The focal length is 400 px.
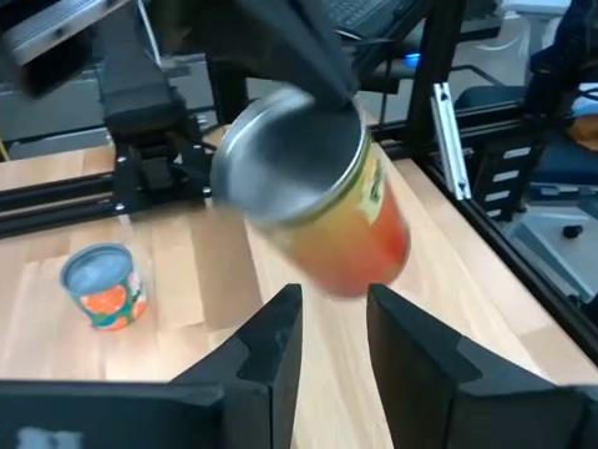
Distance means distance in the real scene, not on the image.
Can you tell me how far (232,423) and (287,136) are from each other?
142 millimetres

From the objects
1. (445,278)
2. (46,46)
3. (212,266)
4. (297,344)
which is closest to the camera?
(297,344)

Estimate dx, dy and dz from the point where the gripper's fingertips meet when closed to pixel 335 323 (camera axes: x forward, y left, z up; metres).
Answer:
(0.232, -0.022, -0.064)

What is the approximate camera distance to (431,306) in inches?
13.92

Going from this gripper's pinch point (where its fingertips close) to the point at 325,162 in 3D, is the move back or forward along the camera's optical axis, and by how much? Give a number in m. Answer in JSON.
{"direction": "forward", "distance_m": 0.045}

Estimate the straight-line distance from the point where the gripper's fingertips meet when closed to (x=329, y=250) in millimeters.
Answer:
57

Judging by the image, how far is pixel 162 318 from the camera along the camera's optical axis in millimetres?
396

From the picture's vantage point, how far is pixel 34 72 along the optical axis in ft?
0.425

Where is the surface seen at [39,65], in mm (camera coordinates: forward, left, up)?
(132, 86, 52)

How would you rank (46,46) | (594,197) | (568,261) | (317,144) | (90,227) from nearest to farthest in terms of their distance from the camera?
(46,46) < (317,144) < (90,227) < (594,197) < (568,261)

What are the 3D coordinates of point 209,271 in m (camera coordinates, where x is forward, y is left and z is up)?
(0.441, 0.098, -0.051)

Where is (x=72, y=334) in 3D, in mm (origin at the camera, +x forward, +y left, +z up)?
(383, 218, -106)

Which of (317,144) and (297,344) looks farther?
(317,144)

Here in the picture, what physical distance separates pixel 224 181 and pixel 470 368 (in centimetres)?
12.5

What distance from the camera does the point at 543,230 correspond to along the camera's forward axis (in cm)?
162.8

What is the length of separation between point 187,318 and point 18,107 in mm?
2677

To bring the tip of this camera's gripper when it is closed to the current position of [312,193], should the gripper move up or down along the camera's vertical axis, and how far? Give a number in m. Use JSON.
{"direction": "up", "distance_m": 0.031}

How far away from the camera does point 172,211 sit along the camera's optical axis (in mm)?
512

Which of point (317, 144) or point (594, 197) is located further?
point (594, 197)

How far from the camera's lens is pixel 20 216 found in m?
0.486

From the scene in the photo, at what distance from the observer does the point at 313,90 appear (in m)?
0.161

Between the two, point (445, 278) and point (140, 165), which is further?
point (140, 165)

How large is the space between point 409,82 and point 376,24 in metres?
0.180

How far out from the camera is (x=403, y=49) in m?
0.556

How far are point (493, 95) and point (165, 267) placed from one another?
4.070 feet

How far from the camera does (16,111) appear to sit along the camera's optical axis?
2.356m

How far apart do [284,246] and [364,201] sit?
0.037m
